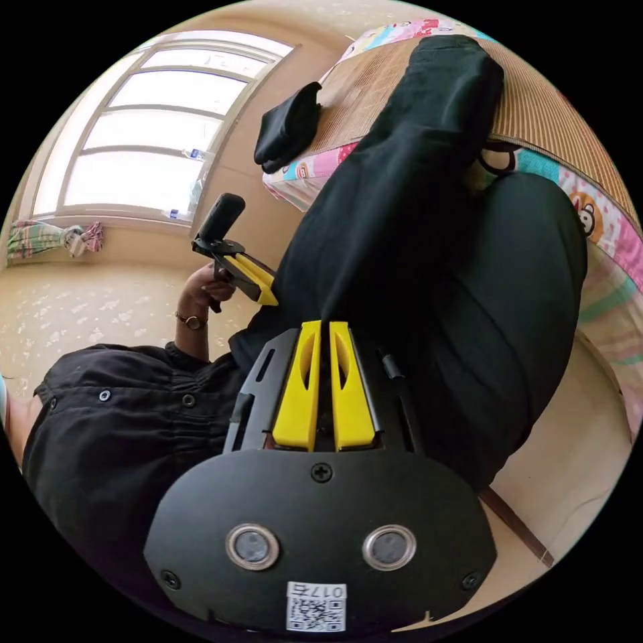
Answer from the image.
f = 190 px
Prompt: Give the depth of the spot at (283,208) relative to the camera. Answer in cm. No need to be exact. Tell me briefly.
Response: The spot at (283,208) has a depth from the camera of 122 cm.

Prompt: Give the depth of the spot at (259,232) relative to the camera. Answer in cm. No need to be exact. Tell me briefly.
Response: The spot at (259,232) has a depth from the camera of 126 cm.

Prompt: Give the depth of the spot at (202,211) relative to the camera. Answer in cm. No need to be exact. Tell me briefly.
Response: The spot at (202,211) has a depth from the camera of 98 cm.

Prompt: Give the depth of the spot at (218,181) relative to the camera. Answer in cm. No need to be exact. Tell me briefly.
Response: The spot at (218,181) has a depth from the camera of 91 cm.

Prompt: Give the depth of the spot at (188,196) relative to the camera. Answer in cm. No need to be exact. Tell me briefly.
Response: The spot at (188,196) has a depth from the camera of 93 cm.

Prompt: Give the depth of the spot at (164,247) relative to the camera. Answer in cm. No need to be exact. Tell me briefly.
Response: The spot at (164,247) has a depth from the camera of 95 cm.

